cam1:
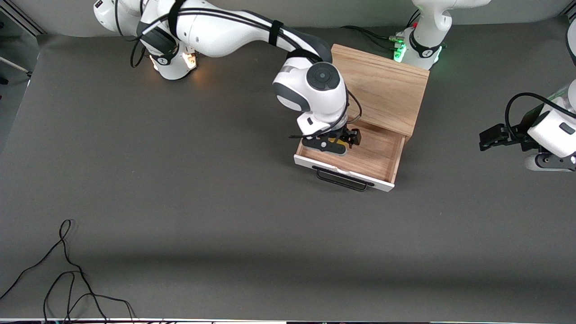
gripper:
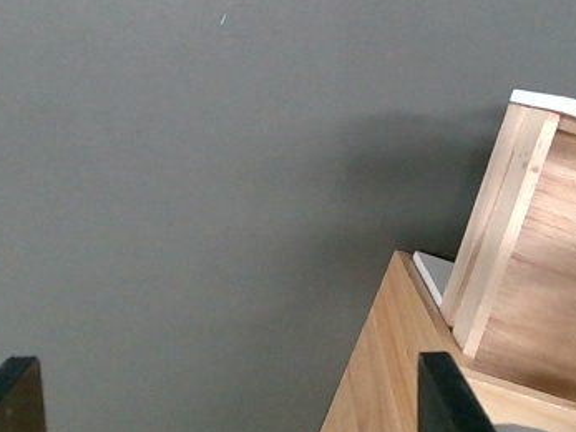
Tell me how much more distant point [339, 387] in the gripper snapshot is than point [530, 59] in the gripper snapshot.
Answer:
around 3.7 in
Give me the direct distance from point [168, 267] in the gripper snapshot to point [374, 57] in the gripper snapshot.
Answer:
around 10.5 in
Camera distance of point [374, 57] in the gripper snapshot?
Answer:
around 21.3 in
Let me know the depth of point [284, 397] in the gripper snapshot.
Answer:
around 25.2 in
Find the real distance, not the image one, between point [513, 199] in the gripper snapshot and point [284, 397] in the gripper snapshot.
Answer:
around 13.1 in
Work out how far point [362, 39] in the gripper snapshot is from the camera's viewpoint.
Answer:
around 21.1 in
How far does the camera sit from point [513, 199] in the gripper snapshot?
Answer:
around 15.9 in
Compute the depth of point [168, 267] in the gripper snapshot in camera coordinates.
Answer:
around 23.6 in
